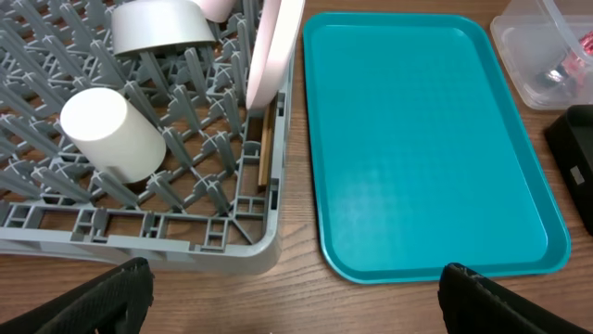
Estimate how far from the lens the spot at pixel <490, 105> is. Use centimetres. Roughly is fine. 45 centimetres.
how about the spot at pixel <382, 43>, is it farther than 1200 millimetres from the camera No.
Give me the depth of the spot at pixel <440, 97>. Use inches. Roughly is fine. 18 inches.
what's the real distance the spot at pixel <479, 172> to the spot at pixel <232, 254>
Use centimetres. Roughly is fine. 35 centimetres.
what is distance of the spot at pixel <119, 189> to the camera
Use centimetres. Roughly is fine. 30 centimetres.
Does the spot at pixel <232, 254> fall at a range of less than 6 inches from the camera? No.
